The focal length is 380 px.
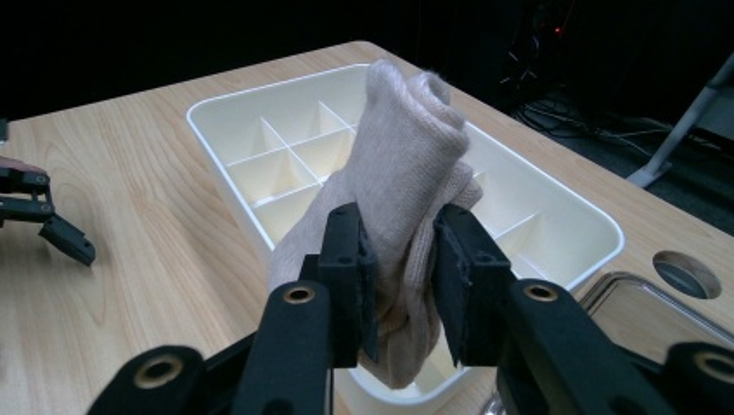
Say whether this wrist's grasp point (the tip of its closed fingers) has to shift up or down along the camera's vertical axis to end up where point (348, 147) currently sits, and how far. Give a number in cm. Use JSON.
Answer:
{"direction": "up", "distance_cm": 6.4}

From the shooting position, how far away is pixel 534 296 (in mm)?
66

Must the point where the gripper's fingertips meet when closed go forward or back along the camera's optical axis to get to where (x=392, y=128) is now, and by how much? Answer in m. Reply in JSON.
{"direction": "back", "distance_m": 0.026}

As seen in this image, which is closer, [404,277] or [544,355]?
[544,355]

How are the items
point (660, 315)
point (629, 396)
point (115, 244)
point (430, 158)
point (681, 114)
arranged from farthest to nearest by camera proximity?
point (681, 114) > point (115, 244) > point (660, 315) > point (430, 158) > point (629, 396)

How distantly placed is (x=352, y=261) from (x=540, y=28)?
182.1cm

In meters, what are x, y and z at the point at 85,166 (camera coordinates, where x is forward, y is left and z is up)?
(0.369, 0.278, 0.040)

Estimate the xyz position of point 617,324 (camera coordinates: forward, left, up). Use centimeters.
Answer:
(27.2, -18.3, -8.5)

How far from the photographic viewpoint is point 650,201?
0.377m

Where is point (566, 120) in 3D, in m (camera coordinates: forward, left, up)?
(1.676, -0.898, 0.391)

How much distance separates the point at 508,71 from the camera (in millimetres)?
1601

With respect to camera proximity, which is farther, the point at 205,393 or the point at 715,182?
the point at 715,182

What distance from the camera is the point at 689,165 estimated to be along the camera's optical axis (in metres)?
1.514

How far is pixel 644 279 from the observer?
29.9cm

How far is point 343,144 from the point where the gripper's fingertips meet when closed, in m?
0.258

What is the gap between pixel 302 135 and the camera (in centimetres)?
39.0

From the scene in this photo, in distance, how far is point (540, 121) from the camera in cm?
167.7

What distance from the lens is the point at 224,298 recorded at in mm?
272

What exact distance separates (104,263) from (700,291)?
0.478 meters

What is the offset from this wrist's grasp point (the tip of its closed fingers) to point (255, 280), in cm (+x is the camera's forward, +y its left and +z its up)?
(17.2, 9.3, -4.9)

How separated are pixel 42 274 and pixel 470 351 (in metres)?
0.333

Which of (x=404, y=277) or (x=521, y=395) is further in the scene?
(x=404, y=277)

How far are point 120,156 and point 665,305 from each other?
0.506 m

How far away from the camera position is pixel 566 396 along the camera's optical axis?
1.87 inches

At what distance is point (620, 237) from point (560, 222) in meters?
0.045

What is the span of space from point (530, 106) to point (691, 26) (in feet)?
1.976

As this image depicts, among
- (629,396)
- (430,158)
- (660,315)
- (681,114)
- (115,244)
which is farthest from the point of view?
(681,114)
